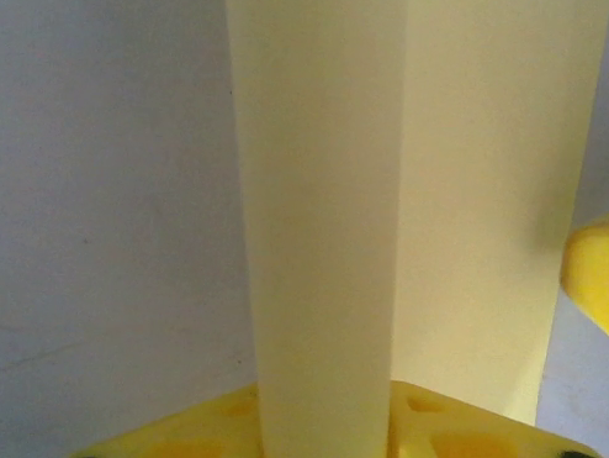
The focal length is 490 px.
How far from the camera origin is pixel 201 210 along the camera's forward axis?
7.7 centimetres

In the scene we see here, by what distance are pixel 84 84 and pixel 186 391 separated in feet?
0.17

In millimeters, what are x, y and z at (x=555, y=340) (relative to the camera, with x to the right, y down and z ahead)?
(66, 29, 125)

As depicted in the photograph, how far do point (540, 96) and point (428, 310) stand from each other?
4.9 cm

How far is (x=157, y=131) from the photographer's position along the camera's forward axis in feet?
0.23

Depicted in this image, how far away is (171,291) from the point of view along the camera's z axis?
79 millimetres

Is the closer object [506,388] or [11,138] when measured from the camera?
[11,138]

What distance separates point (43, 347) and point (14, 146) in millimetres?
30

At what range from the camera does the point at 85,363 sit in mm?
78

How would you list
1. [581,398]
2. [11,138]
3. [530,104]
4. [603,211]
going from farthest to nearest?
1. [581,398]
2. [603,211]
3. [530,104]
4. [11,138]

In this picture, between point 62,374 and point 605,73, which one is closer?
point 62,374

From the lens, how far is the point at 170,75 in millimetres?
69

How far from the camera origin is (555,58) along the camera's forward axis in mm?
93

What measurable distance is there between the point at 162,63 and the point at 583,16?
0.269 feet

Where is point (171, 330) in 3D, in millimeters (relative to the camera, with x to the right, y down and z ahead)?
(-22, 17, 81)

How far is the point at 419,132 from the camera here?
0.09 meters

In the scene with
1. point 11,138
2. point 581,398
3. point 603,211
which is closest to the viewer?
point 11,138

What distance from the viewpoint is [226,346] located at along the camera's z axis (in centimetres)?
8.7

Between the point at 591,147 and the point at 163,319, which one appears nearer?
the point at 163,319

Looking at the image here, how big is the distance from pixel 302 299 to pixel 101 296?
37 mm

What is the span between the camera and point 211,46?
0.228ft

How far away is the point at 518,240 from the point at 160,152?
3.09 inches

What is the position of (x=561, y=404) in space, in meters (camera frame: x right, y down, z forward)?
(0.074, 0.050, 0.136)
